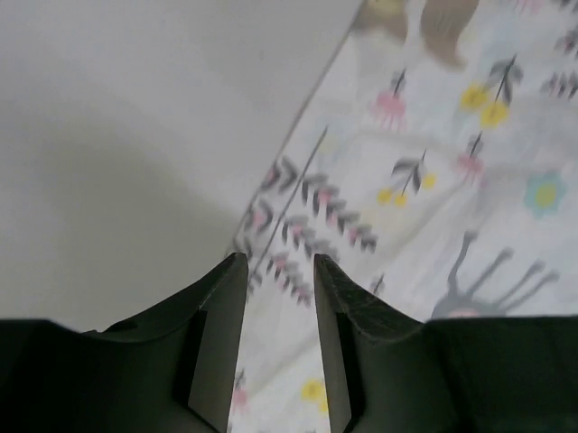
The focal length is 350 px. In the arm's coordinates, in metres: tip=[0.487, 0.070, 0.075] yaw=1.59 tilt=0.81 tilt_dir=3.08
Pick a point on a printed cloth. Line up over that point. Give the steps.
Printed cloth: at (424, 170)
Going straight down, the gripper lands at: (273, 241)
Error right in the image: about 0.089 m
Error up in the image: about 0.040 m
Image right, in the arm's axes = (cos(yaw), sin(yaw)) = (cos(1.59), sin(1.59)) = (-0.019, 1.000)
Image up, in the arm's axes = (-sin(yaw), cos(yaw)) = (-1.000, -0.019)
Move = error right * image right + error up * image up = 0.089 * (-0.019, 1.000) + 0.040 * (-1.000, -0.019) = (-0.042, 0.088) m
New position = tip + move = (0.487, 0.070) + (-0.042, 0.088) = (0.445, 0.158) m
Length of the move = sqrt((-0.042)^2 + 0.088^2) = 0.098 m
Lined up before the move (within 0.02 m)? 0.098 >= 0.02, so no
